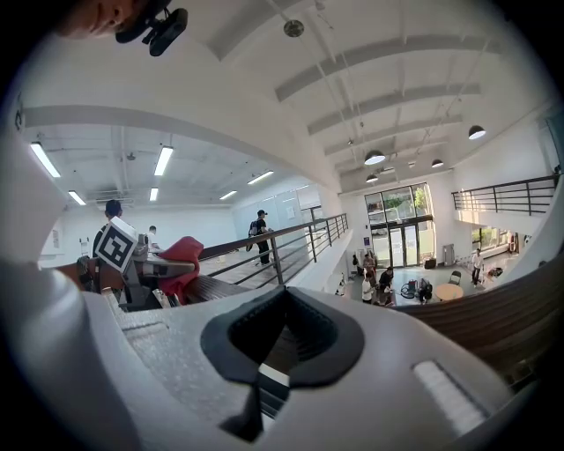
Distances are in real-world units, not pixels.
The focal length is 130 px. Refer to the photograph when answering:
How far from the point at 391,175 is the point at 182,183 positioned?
9452 mm

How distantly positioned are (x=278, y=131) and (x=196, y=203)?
17.229 ft

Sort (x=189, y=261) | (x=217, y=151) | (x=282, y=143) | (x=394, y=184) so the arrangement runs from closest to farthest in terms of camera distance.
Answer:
(x=189, y=261) → (x=282, y=143) → (x=217, y=151) → (x=394, y=184)

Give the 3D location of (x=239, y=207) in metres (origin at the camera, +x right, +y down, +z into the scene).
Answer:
(-2.387, -0.753, 6.463)

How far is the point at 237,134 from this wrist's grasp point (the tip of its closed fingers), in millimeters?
1697

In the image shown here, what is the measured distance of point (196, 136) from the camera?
3.480 feet

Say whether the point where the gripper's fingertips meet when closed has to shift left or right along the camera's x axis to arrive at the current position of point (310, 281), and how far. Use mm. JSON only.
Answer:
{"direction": "right", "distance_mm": 404}

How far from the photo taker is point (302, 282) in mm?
1967

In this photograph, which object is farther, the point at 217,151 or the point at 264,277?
the point at 217,151

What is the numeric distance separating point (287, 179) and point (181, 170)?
392.7 centimetres

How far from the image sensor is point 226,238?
21.313ft

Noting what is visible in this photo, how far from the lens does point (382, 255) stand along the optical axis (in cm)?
606.4

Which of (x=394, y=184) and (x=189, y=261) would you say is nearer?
(x=189, y=261)

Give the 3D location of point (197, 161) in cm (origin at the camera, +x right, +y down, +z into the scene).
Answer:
(-284.0, -194.6, 358.0)

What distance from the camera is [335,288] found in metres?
3.490

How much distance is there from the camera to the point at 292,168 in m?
2.445

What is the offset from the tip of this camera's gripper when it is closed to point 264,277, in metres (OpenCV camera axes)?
(-0.507, 1.240, 2.876)

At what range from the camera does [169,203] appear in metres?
4.457

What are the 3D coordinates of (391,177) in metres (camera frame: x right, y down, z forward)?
(5.123, -2.191, 5.319)

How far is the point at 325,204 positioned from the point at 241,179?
394.5 centimetres

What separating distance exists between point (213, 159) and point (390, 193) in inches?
313.26

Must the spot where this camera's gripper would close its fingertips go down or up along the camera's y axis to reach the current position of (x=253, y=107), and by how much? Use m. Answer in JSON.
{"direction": "up", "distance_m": 1.758}

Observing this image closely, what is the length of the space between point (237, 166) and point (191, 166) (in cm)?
162.4

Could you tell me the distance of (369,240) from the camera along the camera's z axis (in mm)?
6277

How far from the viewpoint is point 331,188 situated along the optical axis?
5.009 metres

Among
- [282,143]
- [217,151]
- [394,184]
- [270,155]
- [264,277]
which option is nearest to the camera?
[270,155]

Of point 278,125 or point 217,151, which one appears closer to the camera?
point 278,125
